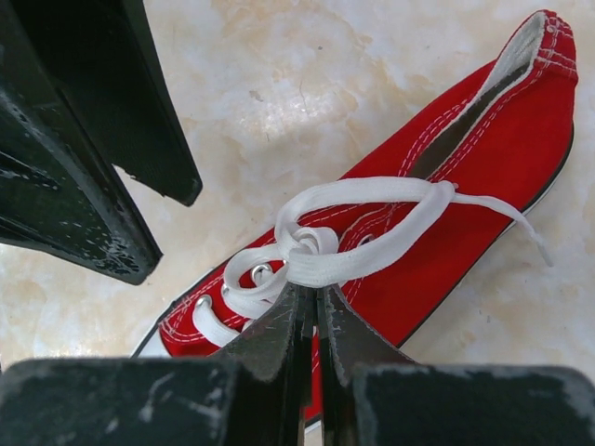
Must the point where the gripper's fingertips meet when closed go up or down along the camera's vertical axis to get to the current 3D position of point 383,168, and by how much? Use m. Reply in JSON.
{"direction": "up", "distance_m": 0.043}

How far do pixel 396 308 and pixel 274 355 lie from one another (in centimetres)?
10.4

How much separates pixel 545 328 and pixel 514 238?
0.045 m

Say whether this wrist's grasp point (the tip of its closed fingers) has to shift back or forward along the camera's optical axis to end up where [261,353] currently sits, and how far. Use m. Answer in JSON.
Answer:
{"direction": "back", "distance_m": 0.071}

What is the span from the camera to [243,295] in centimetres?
16.4

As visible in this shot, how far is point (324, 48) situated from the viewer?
0.738ft

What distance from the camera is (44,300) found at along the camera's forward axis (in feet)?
0.825

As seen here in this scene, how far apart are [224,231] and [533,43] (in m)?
0.168

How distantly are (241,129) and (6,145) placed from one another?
144 mm

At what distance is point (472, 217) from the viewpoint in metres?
0.162

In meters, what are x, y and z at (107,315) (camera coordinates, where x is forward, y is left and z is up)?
(0.240, 0.110, -0.054)

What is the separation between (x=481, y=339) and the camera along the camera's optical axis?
0.189m

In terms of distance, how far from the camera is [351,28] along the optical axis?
0.730 feet

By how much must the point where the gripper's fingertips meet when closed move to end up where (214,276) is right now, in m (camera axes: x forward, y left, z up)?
(0.034, 0.043, -0.002)

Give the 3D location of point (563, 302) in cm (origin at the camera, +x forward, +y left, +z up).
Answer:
(18.1, -12.7, -3.8)

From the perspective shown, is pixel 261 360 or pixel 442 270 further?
pixel 442 270

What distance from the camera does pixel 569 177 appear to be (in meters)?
0.187

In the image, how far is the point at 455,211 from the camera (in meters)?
0.160

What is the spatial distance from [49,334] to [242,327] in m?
0.147

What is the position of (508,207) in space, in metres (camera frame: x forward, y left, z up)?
(0.157, -0.085, 0.006)

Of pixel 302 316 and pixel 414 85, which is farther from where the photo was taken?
pixel 414 85

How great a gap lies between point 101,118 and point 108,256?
0.054 metres

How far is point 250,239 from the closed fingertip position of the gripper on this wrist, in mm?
83

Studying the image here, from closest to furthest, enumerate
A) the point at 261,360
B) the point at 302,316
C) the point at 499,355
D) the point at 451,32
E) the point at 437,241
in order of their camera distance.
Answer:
the point at 261,360 → the point at 302,316 → the point at 437,241 → the point at 499,355 → the point at 451,32

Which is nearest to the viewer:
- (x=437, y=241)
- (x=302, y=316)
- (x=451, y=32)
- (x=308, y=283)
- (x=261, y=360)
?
(x=261, y=360)

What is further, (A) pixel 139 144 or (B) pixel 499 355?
(B) pixel 499 355

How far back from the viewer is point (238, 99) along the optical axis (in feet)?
0.770
